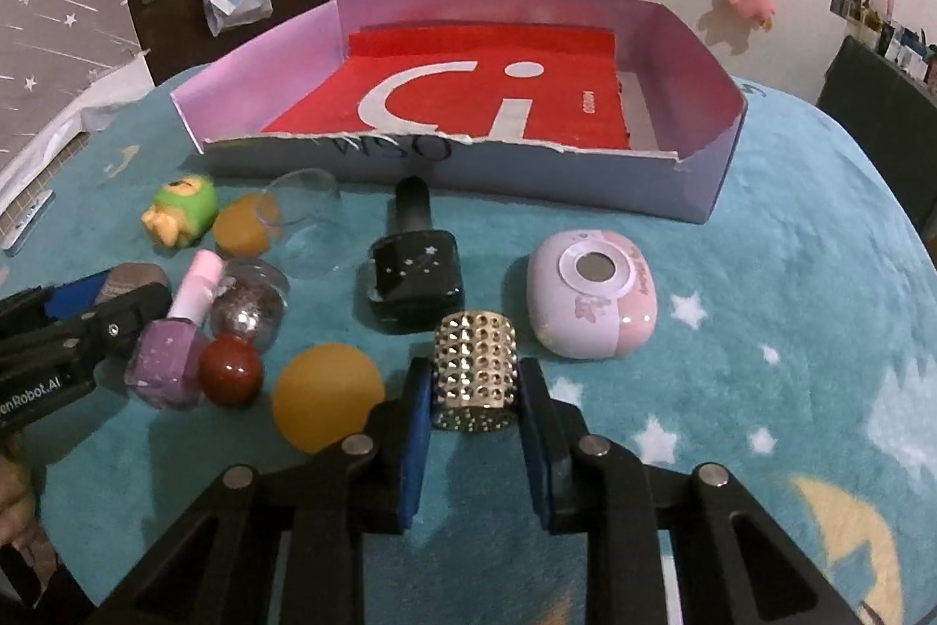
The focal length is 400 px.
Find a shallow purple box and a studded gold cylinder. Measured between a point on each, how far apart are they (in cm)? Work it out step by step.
Shallow purple box: at (684, 108), depth ≈ 21.4 cm
Studded gold cylinder: at (477, 380), depth ≈ 11.0 cm
Offset in the image plane ≈ 18.8 cm
Depth offset = 21.4 - 11.0 = 10.4 cm
Distance = sqrt(offset in the image plane^2 + depth offset^2) = sqrt(18.8^2 + 10.4^2) = 21.5 cm
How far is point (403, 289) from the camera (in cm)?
13.7
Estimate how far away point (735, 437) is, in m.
0.108
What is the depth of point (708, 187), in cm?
15.8
